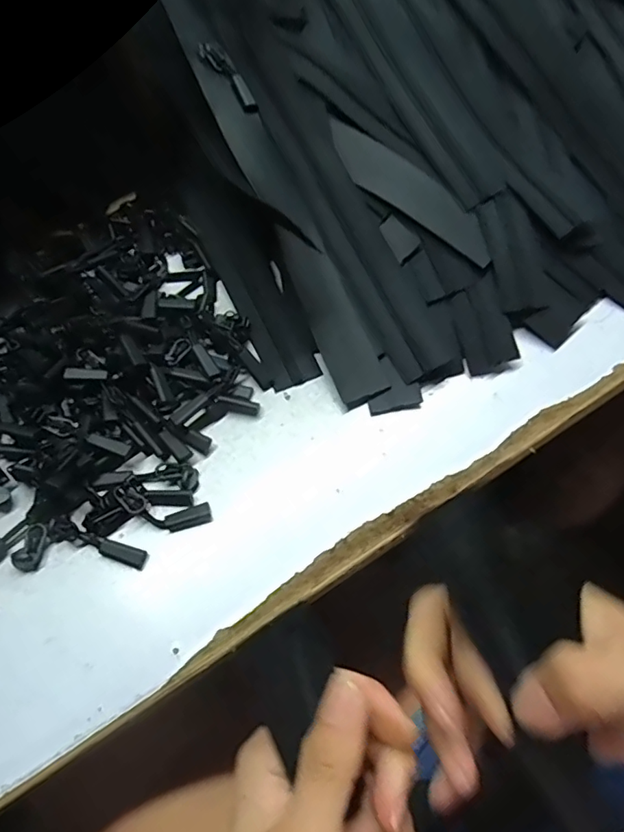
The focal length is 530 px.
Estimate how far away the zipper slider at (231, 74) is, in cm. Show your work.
Endpoints: (199, 43), (258, 111)
Actual span ≈ 5.9 cm
Span in the image = sqrt((258 - 199)^2 + (111 - 43)^2) = 90 px
Depth = focal length * actual span / span in the image = 530 * 5.9 / 90 = 34.7 cm
